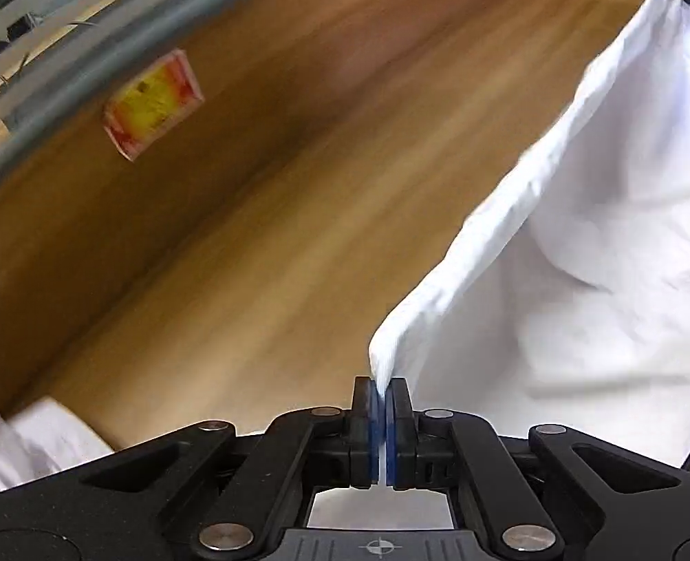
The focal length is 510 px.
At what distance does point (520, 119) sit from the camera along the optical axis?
0.34 meters

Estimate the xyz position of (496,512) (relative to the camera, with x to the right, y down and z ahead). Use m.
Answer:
(0.020, 0.032, 0.064)

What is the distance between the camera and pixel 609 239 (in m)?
0.27

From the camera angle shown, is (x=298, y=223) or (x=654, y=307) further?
(x=298, y=223)

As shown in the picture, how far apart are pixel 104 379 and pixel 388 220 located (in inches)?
7.99

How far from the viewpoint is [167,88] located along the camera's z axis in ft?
0.91

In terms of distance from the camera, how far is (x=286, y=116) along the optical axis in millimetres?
352

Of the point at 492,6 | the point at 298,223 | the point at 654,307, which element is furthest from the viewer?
the point at 492,6

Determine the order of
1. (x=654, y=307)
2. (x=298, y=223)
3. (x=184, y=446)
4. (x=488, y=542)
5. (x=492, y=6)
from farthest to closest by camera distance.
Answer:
(x=492, y=6) > (x=298, y=223) > (x=654, y=307) > (x=184, y=446) > (x=488, y=542)

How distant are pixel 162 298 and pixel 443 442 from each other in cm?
26.0

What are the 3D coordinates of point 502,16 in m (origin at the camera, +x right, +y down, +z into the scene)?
(0.142, -0.243, 0.418)

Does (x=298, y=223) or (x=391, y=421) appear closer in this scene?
(x=391, y=421)

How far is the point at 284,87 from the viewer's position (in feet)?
1.10

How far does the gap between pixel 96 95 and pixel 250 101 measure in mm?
106

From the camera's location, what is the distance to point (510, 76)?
0.37 meters

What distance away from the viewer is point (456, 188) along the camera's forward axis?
12.66 inches

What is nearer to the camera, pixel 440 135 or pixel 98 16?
pixel 98 16

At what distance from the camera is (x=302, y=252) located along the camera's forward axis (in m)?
0.32

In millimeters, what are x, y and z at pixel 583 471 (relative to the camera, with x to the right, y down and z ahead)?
(37, 31, 72)

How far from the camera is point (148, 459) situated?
0.08 metres

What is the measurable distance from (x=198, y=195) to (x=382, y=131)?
0.444ft

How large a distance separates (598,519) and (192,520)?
60mm

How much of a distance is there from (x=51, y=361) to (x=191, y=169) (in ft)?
0.53
